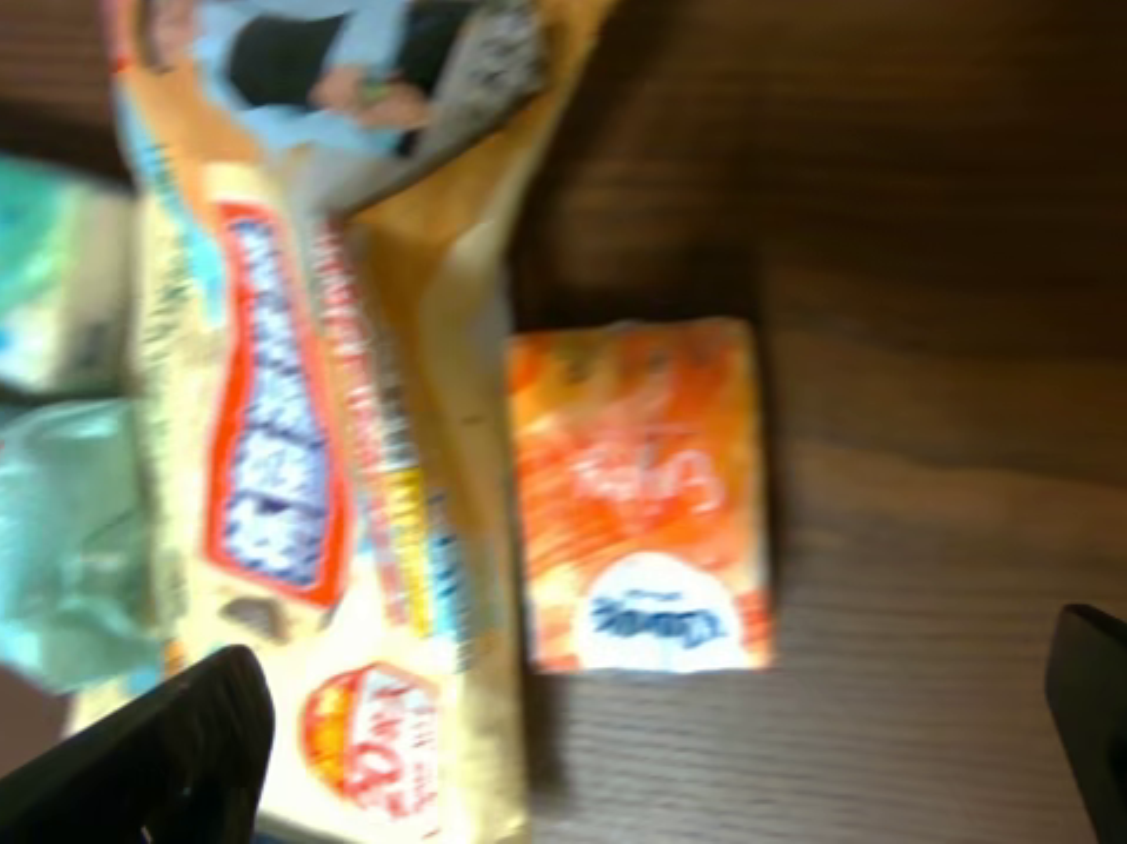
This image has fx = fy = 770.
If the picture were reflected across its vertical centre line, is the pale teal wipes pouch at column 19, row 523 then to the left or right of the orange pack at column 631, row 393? right
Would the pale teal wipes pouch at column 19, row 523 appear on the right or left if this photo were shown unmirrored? left
